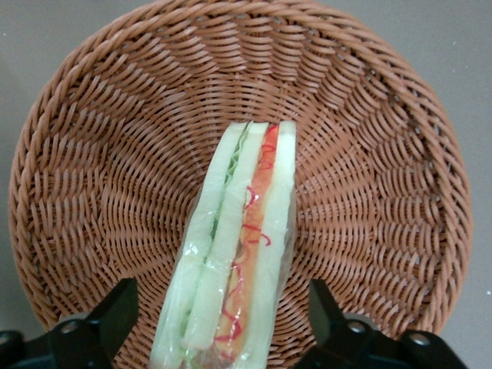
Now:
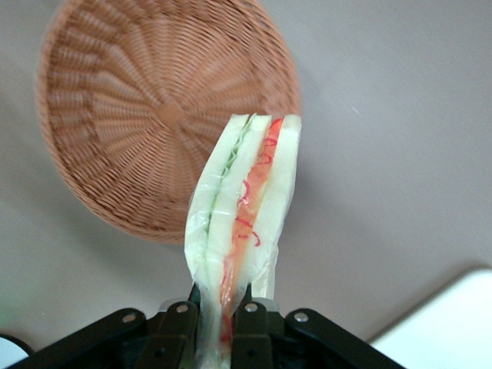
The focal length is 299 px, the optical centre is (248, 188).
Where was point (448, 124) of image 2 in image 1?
out of view
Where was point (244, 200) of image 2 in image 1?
moved
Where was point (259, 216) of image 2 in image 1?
moved
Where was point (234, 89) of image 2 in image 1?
[341, 219]
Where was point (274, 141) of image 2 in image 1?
moved
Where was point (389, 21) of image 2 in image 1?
out of view
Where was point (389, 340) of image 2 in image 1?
out of view
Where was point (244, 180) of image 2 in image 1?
moved
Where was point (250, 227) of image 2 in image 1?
moved
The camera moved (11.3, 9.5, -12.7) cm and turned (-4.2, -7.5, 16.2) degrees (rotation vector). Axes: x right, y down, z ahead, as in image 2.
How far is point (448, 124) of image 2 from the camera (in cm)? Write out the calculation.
Match in image 1: out of view, so can't triangulate
Depth by eye ~ 32.8 cm
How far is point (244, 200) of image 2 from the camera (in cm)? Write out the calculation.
Match in image 1: it moved, so can't triangulate
Depth by eye ~ 14.8 cm
